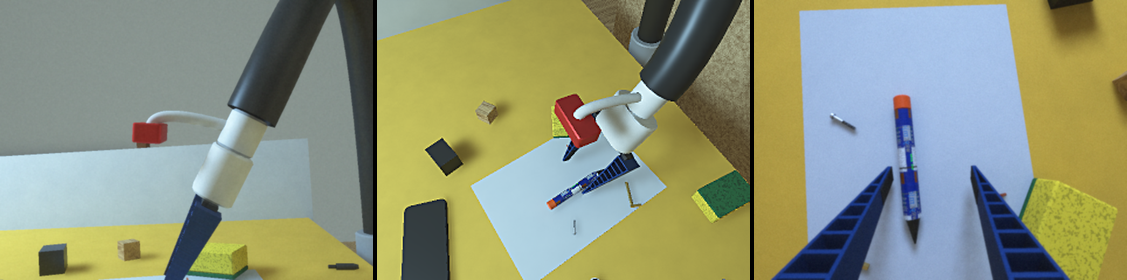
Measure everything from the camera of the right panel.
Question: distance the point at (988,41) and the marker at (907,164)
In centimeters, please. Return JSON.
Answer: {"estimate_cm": 15}

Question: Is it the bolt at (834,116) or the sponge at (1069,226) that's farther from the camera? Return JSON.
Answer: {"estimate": "bolt"}

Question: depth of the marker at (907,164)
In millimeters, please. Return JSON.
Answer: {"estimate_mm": 170}

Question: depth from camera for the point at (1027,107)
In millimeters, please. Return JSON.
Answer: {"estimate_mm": 204}

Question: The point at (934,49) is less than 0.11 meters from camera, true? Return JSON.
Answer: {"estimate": false}

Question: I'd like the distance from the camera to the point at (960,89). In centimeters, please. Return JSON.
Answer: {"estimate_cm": 20}

